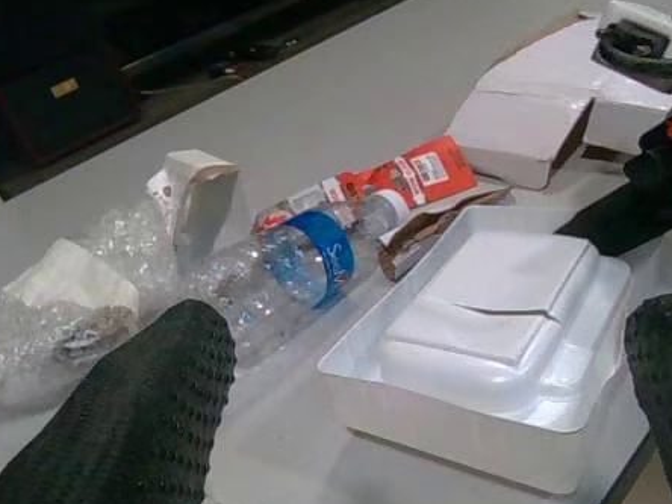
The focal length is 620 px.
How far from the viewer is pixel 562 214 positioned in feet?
1.00

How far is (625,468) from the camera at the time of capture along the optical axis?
0.21 metres

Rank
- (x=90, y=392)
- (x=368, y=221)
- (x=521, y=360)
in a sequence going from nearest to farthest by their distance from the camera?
(x=90, y=392)
(x=521, y=360)
(x=368, y=221)

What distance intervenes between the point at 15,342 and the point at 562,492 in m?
0.28

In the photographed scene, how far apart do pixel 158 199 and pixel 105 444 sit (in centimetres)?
34.4

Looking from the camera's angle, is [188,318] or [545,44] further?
[545,44]

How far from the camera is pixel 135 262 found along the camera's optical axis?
1.175ft

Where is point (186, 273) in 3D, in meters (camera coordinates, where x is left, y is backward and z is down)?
(0.087, -0.368, 0.013)

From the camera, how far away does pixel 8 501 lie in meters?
0.06

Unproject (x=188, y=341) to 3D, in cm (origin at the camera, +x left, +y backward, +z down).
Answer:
(1.9, -8.2, 1.2)

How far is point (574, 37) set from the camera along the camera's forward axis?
466 millimetres

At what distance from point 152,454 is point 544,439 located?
166mm

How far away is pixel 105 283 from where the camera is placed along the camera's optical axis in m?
0.34

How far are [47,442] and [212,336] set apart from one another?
3.0cm

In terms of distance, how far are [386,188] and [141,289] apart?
176 millimetres

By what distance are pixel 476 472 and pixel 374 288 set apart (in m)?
0.15

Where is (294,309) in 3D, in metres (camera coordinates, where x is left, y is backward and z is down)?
(0.023, -0.350, 0.033)

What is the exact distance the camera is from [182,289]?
0.36 m

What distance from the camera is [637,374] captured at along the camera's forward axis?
92 millimetres

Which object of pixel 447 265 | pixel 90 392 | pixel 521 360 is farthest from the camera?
pixel 447 265

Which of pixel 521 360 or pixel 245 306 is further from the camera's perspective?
pixel 245 306

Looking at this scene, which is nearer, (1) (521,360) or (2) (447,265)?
(1) (521,360)

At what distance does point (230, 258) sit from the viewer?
34.0 cm
